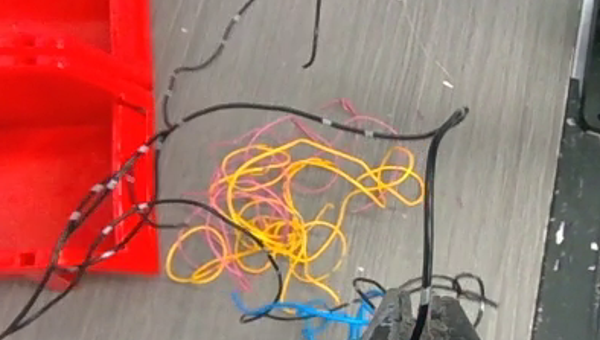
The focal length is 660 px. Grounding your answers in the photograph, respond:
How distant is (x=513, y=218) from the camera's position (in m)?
0.466

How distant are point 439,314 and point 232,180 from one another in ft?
1.158

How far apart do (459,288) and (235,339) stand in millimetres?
154

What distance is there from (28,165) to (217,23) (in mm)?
159

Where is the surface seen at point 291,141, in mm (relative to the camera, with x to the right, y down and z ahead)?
(-4, -20, 478)

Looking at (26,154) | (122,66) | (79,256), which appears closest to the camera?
(79,256)

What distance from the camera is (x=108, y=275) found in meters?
0.442

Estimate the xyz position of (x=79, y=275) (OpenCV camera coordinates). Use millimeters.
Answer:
(-132, 66, 437)

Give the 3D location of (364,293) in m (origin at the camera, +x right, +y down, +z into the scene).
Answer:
(0.044, 0.084, 0.444)

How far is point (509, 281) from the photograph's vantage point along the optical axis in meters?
0.450

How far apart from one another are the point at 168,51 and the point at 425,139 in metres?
0.192

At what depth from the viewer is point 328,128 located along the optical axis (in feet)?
1.584

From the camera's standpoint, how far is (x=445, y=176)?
0.475 m

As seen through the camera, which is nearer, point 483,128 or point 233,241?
point 233,241

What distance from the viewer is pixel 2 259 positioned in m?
0.366

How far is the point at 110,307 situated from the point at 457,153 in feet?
0.843

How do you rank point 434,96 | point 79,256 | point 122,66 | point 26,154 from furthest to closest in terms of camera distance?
point 434,96
point 26,154
point 122,66
point 79,256

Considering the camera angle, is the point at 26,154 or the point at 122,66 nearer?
the point at 122,66

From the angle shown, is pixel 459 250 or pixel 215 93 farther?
pixel 215 93

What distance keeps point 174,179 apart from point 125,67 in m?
0.077

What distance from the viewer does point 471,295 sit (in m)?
0.446

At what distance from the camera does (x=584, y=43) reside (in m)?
0.519

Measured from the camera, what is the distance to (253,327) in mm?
434
